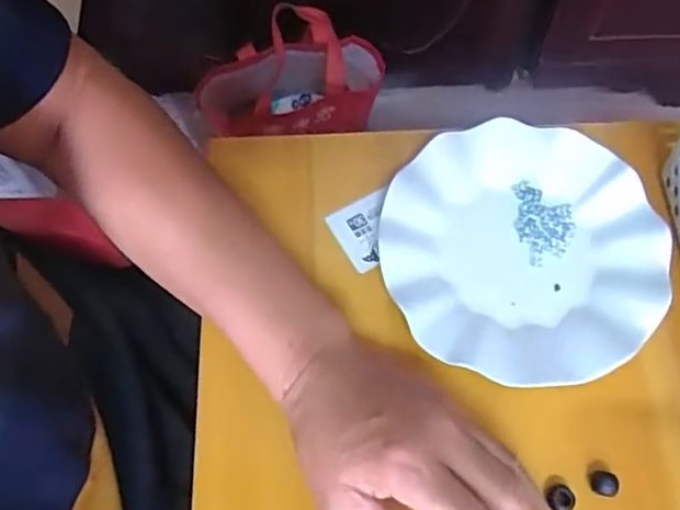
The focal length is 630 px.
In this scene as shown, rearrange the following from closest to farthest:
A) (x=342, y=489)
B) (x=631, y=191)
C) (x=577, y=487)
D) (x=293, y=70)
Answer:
(x=342, y=489)
(x=577, y=487)
(x=631, y=191)
(x=293, y=70)

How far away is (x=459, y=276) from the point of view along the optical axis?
0.415 meters

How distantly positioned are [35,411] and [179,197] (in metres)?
0.133

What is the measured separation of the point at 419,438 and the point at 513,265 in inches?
6.43

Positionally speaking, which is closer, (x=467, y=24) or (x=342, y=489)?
(x=342, y=489)

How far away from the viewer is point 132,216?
14.49 inches

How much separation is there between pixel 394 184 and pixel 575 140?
13.2 centimetres

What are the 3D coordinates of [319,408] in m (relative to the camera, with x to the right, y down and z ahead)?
(-0.010, 0.080, 0.330)

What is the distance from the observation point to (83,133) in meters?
0.358

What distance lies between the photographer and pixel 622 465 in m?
0.369

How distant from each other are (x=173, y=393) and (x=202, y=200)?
16.0 cm

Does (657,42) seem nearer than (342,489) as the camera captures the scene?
No

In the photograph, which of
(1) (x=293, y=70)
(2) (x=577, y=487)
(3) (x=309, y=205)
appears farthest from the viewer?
(1) (x=293, y=70)

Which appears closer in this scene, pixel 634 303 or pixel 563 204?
pixel 634 303

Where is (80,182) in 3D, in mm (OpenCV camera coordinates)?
(-151, -42, 370)

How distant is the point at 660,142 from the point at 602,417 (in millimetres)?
221

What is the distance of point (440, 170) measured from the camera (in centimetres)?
44.0

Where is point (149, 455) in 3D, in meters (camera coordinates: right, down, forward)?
(-0.124, 0.131, 0.420)

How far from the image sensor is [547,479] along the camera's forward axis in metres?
0.366

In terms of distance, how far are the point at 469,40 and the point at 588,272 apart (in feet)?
2.726

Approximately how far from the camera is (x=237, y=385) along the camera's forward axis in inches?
15.24

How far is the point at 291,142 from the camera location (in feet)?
1.552

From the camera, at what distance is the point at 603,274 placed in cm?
40.5
